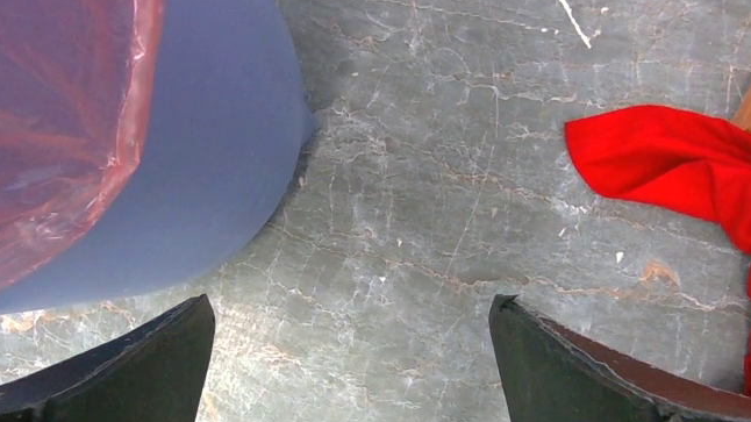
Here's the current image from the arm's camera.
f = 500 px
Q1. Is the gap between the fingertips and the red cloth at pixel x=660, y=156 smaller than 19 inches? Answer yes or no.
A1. yes

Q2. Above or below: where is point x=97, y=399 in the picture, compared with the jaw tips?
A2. below

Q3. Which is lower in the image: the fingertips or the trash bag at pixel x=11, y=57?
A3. the fingertips

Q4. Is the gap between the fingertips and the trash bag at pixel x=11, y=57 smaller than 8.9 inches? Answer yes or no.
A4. yes

